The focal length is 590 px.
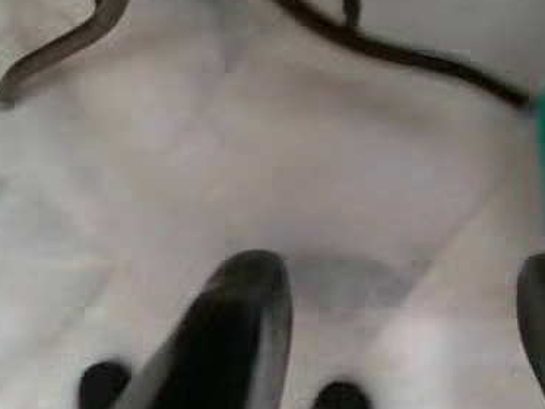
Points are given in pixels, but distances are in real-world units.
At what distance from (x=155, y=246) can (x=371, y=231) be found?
244 millimetres

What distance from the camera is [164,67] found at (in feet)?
2.395

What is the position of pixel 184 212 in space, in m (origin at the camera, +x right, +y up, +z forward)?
(-0.098, -0.010, 0.682)

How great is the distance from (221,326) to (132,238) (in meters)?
0.636

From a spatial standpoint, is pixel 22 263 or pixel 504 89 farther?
pixel 22 263

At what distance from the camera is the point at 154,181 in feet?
2.287

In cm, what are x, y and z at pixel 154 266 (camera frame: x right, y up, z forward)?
(-13.1, -7.1, 67.4)

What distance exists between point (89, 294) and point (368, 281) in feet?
1.030

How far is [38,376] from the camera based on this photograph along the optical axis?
2.193 ft

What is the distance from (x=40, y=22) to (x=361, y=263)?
52.4 cm

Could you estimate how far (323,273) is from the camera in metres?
0.645

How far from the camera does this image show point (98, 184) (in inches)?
27.86

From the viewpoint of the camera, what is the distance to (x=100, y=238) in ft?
2.269

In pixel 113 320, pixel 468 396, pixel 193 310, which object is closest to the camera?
pixel 193 310

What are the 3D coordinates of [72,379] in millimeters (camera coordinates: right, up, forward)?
(-219, -193, 661)

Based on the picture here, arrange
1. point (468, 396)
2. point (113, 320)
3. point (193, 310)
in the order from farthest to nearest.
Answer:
point (113, 320) → point (468, 396) → point (193, 310)

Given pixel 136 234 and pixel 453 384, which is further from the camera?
pixel 136 234

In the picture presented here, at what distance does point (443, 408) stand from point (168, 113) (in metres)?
0.455

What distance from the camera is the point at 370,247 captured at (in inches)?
25.30

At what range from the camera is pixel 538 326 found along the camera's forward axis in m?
0.087

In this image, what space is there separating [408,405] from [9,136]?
1.852 ft

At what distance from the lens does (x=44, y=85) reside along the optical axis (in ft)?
2.496

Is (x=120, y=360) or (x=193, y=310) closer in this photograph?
(x=193, y=310)
